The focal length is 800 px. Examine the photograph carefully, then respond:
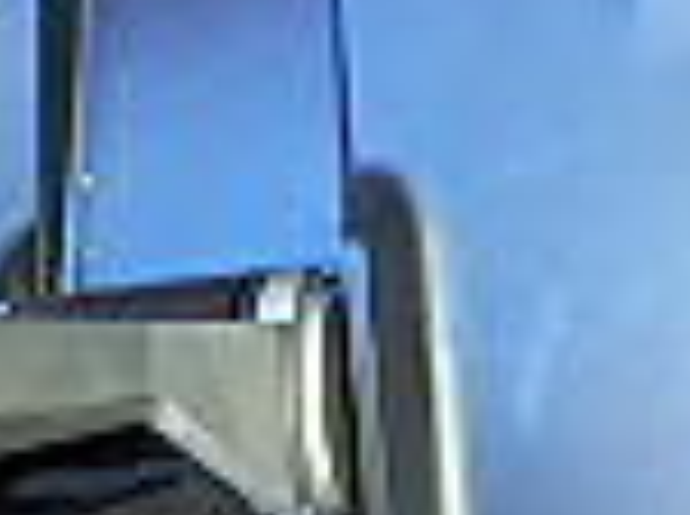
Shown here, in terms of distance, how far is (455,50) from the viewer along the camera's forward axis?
0.429m

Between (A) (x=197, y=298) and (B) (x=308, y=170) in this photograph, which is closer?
(A) (x=197, y=298)

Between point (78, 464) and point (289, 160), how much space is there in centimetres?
24.7

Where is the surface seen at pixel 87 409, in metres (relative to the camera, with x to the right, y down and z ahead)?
(-0.069, 0.041, 0.206)

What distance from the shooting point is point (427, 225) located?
41.1 cm

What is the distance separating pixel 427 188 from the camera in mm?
415

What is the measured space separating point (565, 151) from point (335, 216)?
0.121 meters

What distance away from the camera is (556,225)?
400 millimetres

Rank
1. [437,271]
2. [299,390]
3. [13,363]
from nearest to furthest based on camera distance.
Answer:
1. [13,363]
2. [299,390]
3. [437,271]

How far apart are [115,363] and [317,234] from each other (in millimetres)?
237

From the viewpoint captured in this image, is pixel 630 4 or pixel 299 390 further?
pixel 630 4

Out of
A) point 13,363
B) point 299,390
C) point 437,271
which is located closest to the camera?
point 13,363

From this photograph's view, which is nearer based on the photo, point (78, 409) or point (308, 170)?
point (78, 409)

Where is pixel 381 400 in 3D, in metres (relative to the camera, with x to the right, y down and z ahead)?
(0.017, 0.069, 0.388)

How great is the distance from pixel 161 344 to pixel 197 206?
231 millimetres

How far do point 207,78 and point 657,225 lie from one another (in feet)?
0.865

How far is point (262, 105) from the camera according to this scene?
1.572 feet

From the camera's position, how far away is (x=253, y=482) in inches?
11.36

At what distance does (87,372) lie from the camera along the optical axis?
209 millimetres

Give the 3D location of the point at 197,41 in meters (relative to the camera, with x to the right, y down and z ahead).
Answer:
(-0.092, -0.133, 0.500)

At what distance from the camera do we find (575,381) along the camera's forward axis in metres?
0.382

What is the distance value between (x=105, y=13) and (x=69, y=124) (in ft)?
0.261

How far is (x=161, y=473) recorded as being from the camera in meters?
0.262
